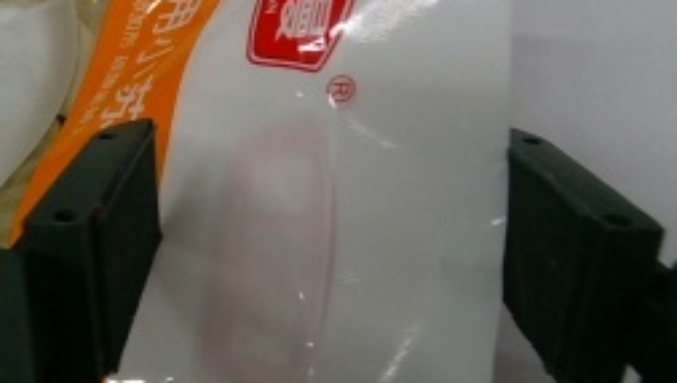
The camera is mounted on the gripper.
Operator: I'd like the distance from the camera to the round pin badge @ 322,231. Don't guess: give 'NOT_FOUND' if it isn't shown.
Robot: NOT_FOUND
Operator: Which is closer to the camera if you compare point 242,127 and point 579,290?
Robot: Point 579,290 is closer to the camera.
Operator: Give a pixel on the snack bag, and its distance along the optical axis in cm. Don't guess: give 'NOT_FOUND' if it isn't shown.
Robot: 284,154, 10.0 centimeters
Operator: Estimate the real-world distance between point 295,76 and point 496,362.
Robot: Best guess: 7.0 centimeters.
